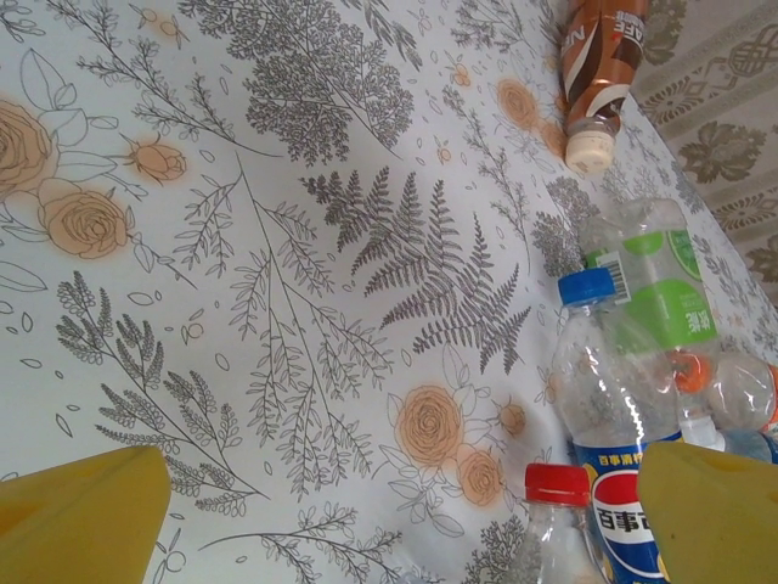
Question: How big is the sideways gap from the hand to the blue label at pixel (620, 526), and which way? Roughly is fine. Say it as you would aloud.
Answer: twelve centimetres to the right

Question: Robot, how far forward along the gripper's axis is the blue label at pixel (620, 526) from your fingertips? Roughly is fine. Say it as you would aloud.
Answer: ten centimetres

